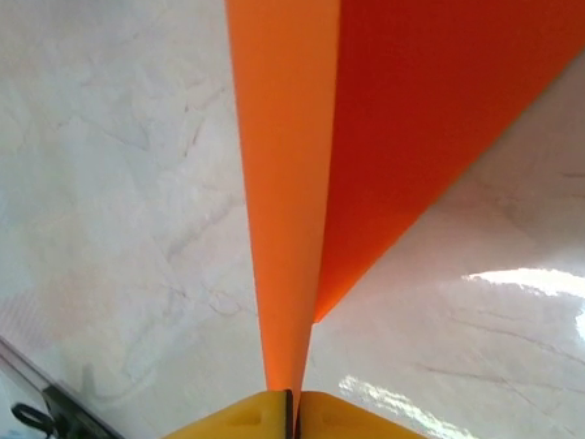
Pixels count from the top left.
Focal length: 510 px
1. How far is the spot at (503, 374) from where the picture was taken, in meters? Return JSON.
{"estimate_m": 0.130}
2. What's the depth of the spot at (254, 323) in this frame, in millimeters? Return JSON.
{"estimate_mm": 200}
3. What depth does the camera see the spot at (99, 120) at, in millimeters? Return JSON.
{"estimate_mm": 231}
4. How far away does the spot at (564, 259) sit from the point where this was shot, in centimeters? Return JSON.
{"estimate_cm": 11.0}
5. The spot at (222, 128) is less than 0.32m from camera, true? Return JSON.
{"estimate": true}
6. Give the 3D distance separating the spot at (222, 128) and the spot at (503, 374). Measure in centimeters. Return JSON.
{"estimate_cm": 11.4}
